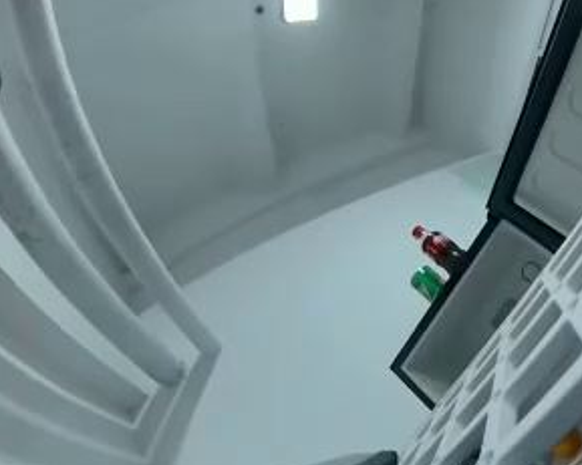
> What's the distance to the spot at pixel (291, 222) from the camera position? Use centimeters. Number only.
209.6
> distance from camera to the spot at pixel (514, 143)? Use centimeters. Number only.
34.2
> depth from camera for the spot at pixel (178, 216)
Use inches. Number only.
93.6
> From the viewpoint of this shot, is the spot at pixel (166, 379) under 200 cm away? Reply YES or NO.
YES
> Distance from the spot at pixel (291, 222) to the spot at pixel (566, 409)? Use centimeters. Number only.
206.2
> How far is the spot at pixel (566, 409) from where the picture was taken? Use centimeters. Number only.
3.8
